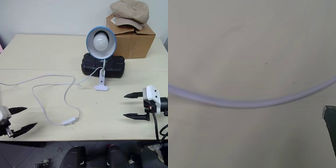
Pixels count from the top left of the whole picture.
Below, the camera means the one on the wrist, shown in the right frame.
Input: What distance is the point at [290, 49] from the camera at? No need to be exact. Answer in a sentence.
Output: The point at [290, 49] sits 184 mm from the camera.
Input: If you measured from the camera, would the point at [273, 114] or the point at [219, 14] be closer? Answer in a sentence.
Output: Of the point at [273, 114] and the point at [219, 14], the lower depth value goes to the point at [273, 114].
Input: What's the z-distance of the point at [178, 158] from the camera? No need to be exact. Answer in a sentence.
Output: From the lens, the point at [178, 158] is about 152 mm away.
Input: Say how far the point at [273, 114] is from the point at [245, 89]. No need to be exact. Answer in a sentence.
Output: The vector from the point at [273, 114] to the point at [245, 89] has a length of 26 mm.
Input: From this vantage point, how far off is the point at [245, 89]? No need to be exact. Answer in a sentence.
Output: Seen from the camera, the point at [245, 89] lies at a depth of 174 mm.
